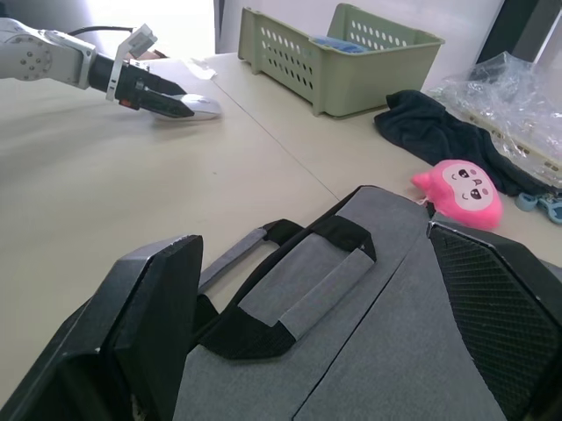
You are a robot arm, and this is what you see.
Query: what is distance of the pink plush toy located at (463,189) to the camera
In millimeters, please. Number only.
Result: 397
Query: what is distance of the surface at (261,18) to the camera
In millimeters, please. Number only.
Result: 641
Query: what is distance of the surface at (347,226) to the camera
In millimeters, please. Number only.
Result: 326
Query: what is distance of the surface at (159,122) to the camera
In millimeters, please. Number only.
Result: 521
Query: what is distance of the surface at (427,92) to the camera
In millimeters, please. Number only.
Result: 591
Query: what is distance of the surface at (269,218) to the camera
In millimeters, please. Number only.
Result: 389
